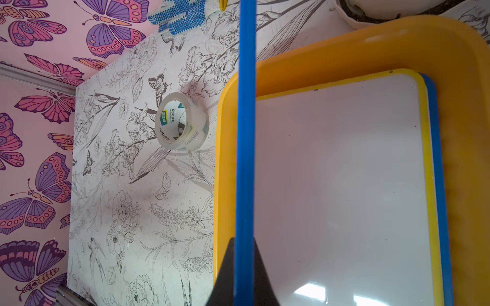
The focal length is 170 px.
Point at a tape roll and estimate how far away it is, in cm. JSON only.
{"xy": [184, 139], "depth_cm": 31.1}
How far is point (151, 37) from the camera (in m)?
0.47
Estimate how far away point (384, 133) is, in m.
0.18
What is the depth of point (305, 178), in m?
0.22
